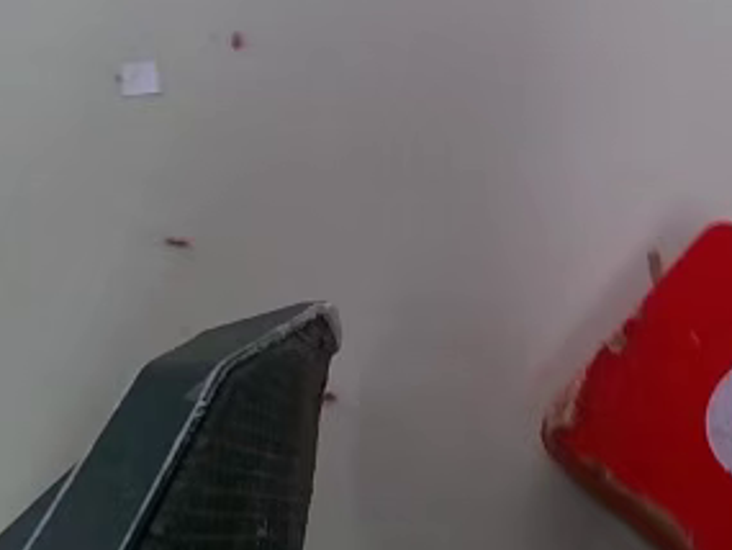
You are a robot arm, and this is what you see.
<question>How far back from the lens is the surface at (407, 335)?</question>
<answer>approx. 11.3 centimeters</answer>
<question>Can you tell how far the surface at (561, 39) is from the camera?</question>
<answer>approx. 12.7 centimeters</answer>
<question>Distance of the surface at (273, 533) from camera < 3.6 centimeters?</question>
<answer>no</answer>
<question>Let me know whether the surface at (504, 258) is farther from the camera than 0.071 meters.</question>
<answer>yes</answer>
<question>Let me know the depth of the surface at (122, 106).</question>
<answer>approx. 12.7 centimeters</answer>
